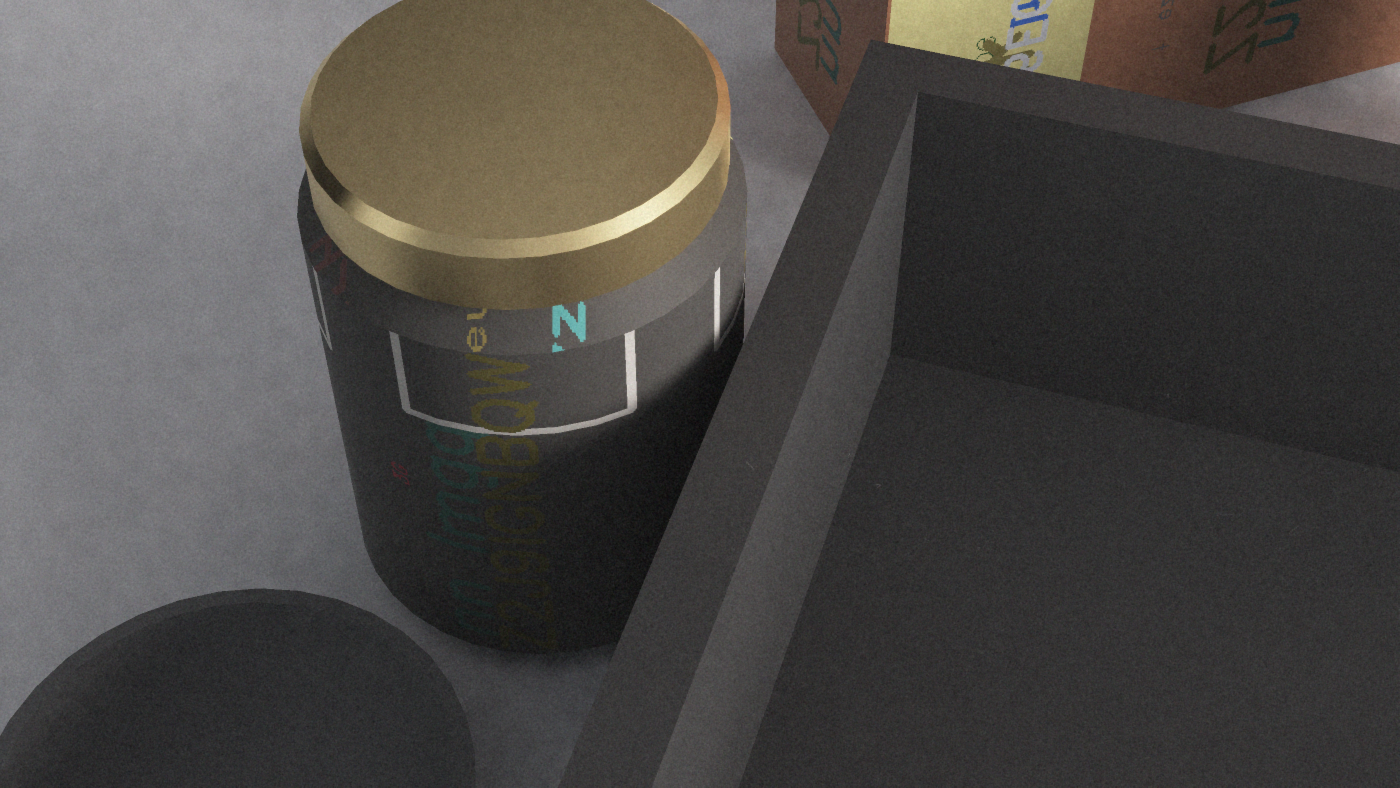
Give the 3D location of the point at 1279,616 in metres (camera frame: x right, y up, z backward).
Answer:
(0.110, -0.042, -0.378)

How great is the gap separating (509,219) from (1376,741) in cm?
18.6

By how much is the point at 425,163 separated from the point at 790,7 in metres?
0.188

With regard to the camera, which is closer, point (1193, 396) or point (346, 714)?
point (346, 714)

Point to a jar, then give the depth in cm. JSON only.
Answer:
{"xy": [522, 299], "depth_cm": 30.3}

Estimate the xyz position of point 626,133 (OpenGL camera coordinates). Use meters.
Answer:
(-0.012, 0.041, -0.312)

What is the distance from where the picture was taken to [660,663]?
11.23 inches

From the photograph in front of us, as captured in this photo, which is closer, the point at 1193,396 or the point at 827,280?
the point at 827,280

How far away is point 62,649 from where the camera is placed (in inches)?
14.84

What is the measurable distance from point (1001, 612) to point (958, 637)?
1.0 cm

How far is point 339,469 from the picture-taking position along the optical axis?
0.406m

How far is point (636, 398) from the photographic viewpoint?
1.061 feet

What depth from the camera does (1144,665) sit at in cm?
37.1

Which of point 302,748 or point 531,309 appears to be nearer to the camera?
point 531,309

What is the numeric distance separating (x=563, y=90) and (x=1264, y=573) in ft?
0.554

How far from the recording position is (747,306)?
437 millimetres

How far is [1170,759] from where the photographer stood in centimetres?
35.8

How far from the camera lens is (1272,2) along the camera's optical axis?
45.9 centimetres
